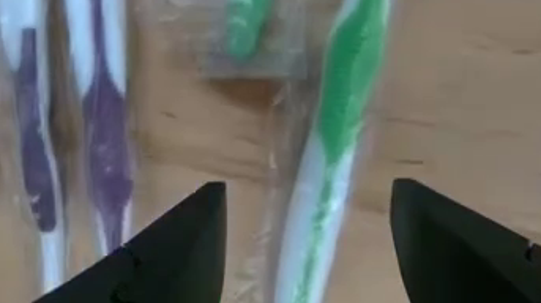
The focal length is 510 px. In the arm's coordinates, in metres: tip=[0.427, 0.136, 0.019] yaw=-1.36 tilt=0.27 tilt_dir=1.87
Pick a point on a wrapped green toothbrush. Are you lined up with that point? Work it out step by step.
Wrapped green toothbrush: pixel (330, 127)
Spot straight below the gripper: (331, 162)
Offset right in the picture ≈ 0.000 m
Offset up in the picture ≈ 0.009 m
Picture right, in the arm's axes = (cos(yaw), sin(yaw)) = (cos(-1.36), sin(-1.36)) = (0.209, -0.978)
Picture up, in the arm's axes = (-sin(yaw), cos(yaw)) = (0.978, 0.209)
Move = offset right × picture right + offset up × picture up = 0.000 × (0.209, -0.978) + 0.009 × (0.978, 0.209) = (0.009, 0.002) m
Goal = tip + move = (0.427, 0.136) + (0.009, 0.002) = (0.436, 0.138) m
Length of the move = √(0.009² + 0.002²) = 0.009 m
Lined up (within 0.02 m)? 0.009 < 0.02, so yes
